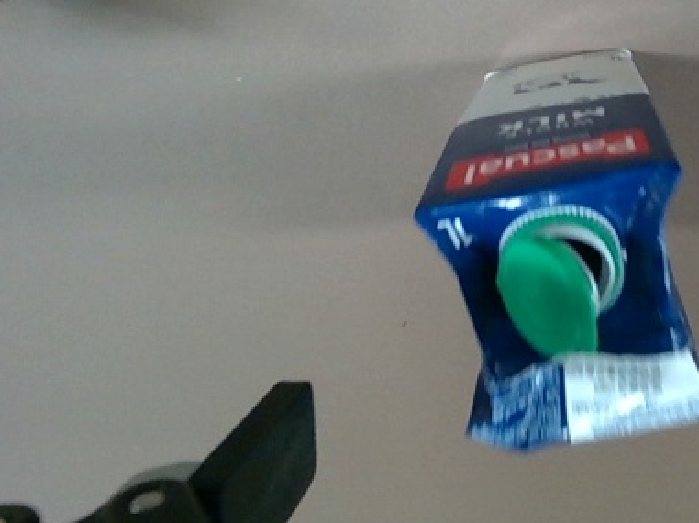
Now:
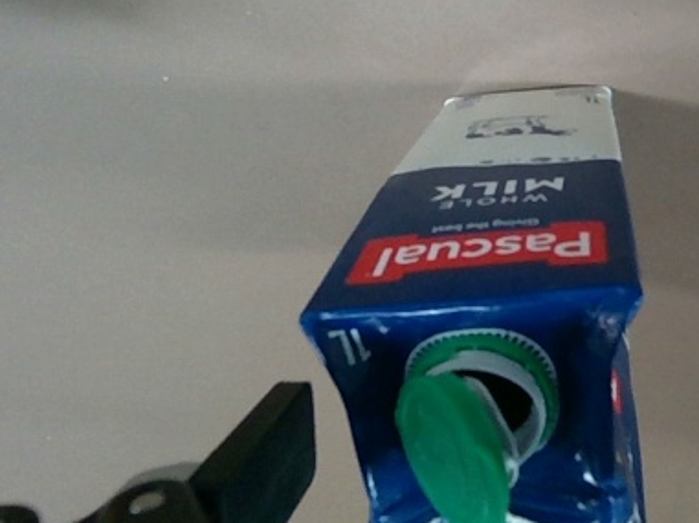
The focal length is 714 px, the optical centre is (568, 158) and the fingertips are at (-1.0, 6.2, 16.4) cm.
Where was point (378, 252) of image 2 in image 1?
[465, 168]
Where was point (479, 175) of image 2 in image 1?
[533, 114]
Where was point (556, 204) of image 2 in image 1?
[601, 124]
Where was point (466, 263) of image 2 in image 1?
[537, 167]
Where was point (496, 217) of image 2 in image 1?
[554, 136]
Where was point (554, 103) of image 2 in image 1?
[584, 63]
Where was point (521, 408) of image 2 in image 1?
[596, 261]
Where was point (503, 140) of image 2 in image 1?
[546, 91]
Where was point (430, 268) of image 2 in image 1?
[509, 174]
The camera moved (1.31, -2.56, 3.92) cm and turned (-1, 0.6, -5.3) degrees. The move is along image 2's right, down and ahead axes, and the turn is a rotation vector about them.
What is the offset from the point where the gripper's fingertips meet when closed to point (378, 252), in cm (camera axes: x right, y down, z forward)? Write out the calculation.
Same point in image 1: (465, 168)
Lens distortion: small
Without the rotation = (465, 168) rotated by (1, -0.6, 5.3) degrees = (457, 146)
Disparity in y = 146 - 252 = -106 px
Pixels from centre = 146 - 158 = -12 px
Depth = (focal length * move down - pixels from centre * move ahead) / disparity = (714 * (-2.56) - (-12) * 3.92) / (-106) = (-1827.84 - (-47.04)) / (-106) = -1780.8 / (-106) = 16.8 cm
Right of the camera = (x - centre x) * depth / focal length = (378 - 568) * 16.8 / 714 = -4.5 cm
Down from the camera = (y - centre y) * depth / focal length = (252 - 158) * 16.8 / 714 = 2.2 cm
Offset = (right, down, depth) - fingertips = (-4.5, 2.2, 16.8) - (-1.0, 6.2, 16.4) = (-3.5, -4.0, 0.4) cm
Is that point where the fingertips would close? no
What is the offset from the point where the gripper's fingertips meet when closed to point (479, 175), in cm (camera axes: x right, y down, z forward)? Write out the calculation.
Same point in image 1: (533, 114)
Lens distortion: small
Without the rotation = (533, 114) rotated by (1, -0.6, 5.3) degrees = (530, 98)
Disparity in y = 98 - 175 = -77 px
Pixels from centre = 98 - 158 = -60 px
Depth = (focal length * move down - pixels from centre * move ahead) / disparity = (714 * (-2.56) - (-60) * 3.92) / (-77) = (-1827.84 - (-235.2)) / (-77) = -1592.64 / (-77) = 20.7 cm
Right of the camera = (x - centre x) * depth / focal length = (479 - 568) * 20.7 / 714 = -2.6 cm
Down from the camera = (y - centre y) * depth / focal length = (175 - 158) * 20.7 / 714 = 0.5 cm
Offset = (right, down, depth) - fingertips = (-2.6, 0.5, 20.7) - (-1.0, 6.2, 16.4) = (-1.6, -5.7, 4.3) cm
Is that point where the fingertips would close? no
